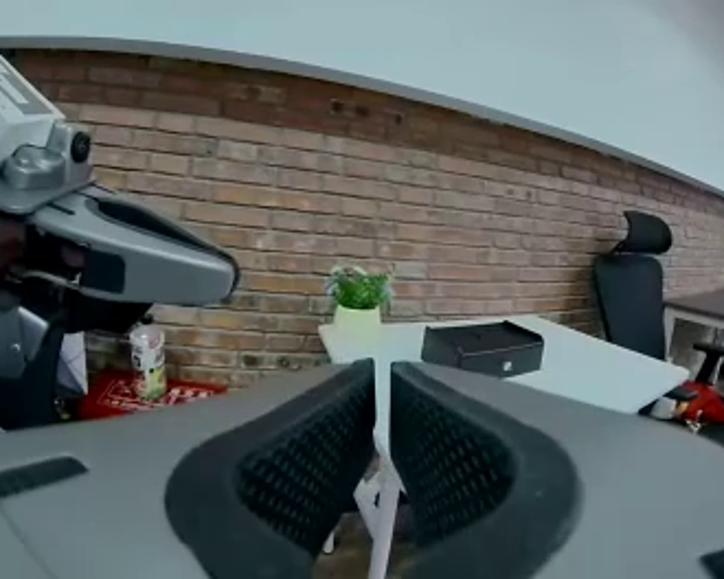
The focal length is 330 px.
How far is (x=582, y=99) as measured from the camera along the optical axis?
930mm

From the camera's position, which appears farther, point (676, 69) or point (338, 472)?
point (676, 69)

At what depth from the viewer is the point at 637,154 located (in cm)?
106.3

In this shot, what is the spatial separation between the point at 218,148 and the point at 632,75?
1709 millimetres

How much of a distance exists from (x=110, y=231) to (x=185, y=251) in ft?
0.12

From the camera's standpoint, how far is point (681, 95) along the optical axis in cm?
109.2

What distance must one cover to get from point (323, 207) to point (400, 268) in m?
0.31

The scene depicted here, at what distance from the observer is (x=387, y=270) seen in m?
1.04

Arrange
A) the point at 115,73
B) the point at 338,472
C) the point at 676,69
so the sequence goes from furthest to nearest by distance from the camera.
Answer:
the point at 676,69 → the point at 115,73 → the point at 338,472

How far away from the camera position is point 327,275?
1.00m

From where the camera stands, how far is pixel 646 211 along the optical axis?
4.403 ft

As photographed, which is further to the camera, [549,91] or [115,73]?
[549,91]

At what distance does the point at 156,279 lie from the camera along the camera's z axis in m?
0.15

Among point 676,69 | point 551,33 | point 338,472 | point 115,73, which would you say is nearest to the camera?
point 338,472

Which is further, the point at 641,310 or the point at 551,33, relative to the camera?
the point at 641,310

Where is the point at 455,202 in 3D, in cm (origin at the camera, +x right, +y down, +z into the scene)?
(31.3, -28.1, 104.6)

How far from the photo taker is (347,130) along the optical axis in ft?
2.97

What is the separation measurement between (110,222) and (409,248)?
3.113 ft

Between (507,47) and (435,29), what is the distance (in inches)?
10.81

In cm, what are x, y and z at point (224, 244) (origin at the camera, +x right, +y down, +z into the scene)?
(-39.0, -11.5, 90.4)

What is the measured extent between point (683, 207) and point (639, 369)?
5.142ft

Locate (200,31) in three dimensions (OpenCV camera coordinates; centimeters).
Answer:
(-42.8, -61.8, 62.0)

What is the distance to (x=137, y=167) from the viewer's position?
0.79 m
